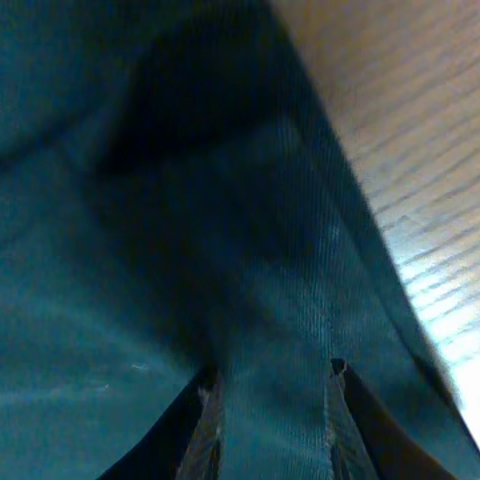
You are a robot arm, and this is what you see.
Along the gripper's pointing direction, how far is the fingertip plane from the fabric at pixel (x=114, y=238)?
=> 2.7 centimetres
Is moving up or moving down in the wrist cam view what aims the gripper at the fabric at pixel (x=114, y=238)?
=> Up
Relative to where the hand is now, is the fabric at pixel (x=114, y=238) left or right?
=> Left
